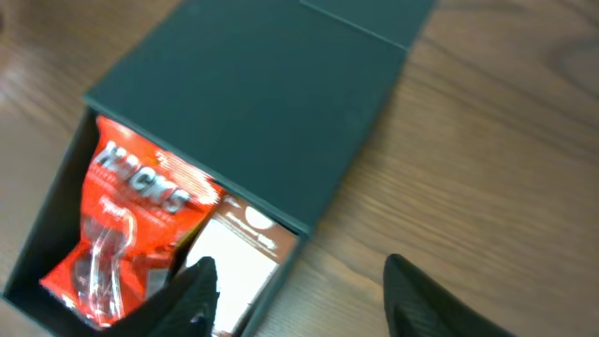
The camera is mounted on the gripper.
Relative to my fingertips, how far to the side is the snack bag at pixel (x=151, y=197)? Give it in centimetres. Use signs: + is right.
-11.2

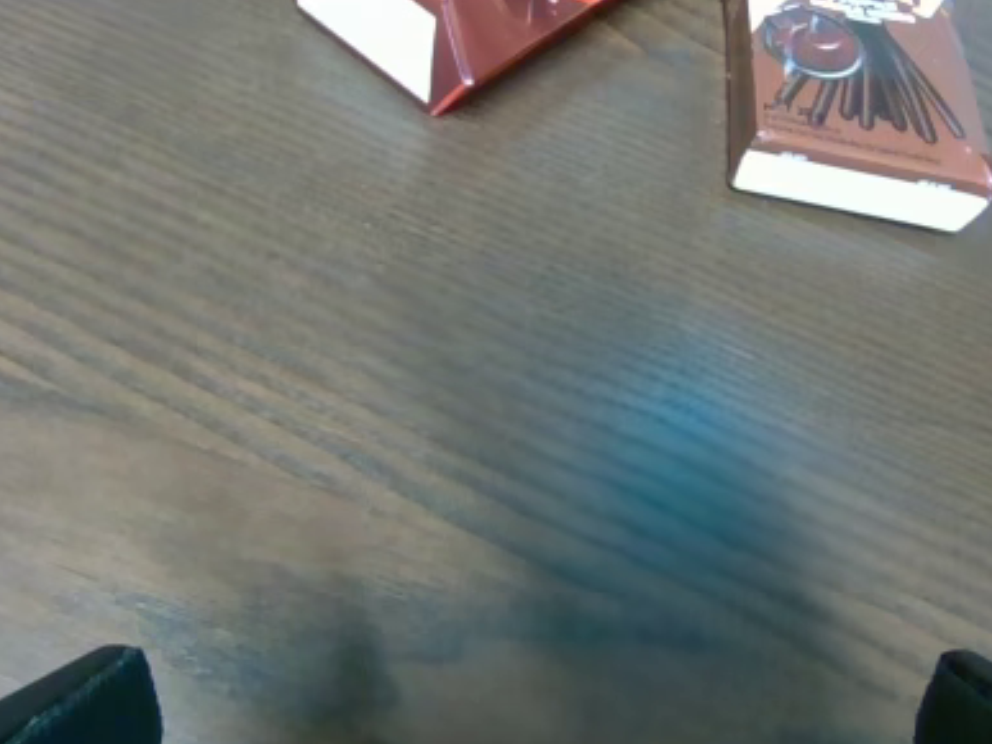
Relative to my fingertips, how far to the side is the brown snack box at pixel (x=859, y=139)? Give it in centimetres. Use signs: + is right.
9.4

